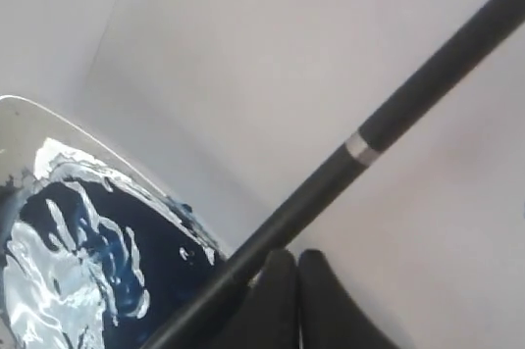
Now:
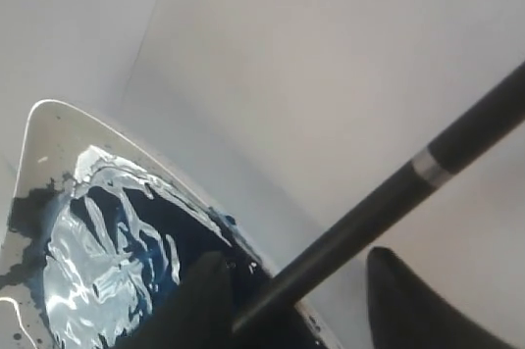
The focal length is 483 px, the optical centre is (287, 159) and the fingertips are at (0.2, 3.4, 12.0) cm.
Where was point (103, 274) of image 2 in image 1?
[64, 270]
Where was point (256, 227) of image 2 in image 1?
[213, 216]
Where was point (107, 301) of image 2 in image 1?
[69, 298]
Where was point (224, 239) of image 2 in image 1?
[181, 227]
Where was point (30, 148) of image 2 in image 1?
out of view
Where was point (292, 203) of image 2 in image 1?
[246, 190]
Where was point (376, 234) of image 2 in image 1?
[318, 212]
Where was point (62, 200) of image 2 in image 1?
[21, 197]
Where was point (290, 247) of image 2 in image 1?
[245, 228]
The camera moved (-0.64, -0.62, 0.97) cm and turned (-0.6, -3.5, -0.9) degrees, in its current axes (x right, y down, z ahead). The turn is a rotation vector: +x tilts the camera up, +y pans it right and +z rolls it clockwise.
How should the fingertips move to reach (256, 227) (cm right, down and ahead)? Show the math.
Match in image 1: (213, 216)
Lens distortion: small
Without the rotation = (213, 216) rotated by (0.6, 3.5, 0.9) degrees = (242, 210)
Disparity in y = 210 - 227 = -17 px
Pixels from centre = 210 - 159 = 51 px
Depth = (focal length * move down - pixels from centre * move ahead) / disparity = (483 * (-0.62) - 51 * 0.97) / (-17) = (-299.46 - 49.47) / (-17) = -348.93 / (-17) = 20.5 cm
Right of the camera = (x - centre x) * depth / focal length = (256 - 287) * 20.5 / 483 = -1.3 cm
Down from the camera = (y - centre y) * depth / focal length = (227 - 159) * 20.5 / 483 = 2.9 cm
Offset = (right, down, depth) - fingertips = (-1.3, 2.9, 20.5) - (0.2, 3.4, 12.0) = (-1.5, -0.5, 8.5) cm
Would closing now pinch that exact spot? no
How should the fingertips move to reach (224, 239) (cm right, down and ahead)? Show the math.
Match in image 1: (181, 227)
Lens distortion: small
Without the rotation = (181, 227) rotated by (0.6, 3.5, 0.9) degrees = (211, 220)
Disparity in y = 220 - 239 = -19 px
Pixels from centre = 220 - 159 = 61 px
Depth = (focal length * move down - pixels from centre * move ahead) / disparity = (483 * (-0.62) - 61 * 0.97) / (-19) = (-299.46 - 59.17) / (-19) = -358.63 / (-19) = 18.9 cm
Right of the camera = (x - centre x) * depth / focal length = (224 - 287) * 18.9 / 483 = -2.5 cm
Down from the camera = (y - centre y) * depth / focal length = (239 - 159) * 18.9 / 483 = 3.1 cm
Offset = (right, down, depth) - fingertips = (-2.5, 3.1, 18.9) - (0.2, 3.4, 12.0) = (-2.7, -0.3, 6.9) cm
Would closing now pinch that exact spot? no
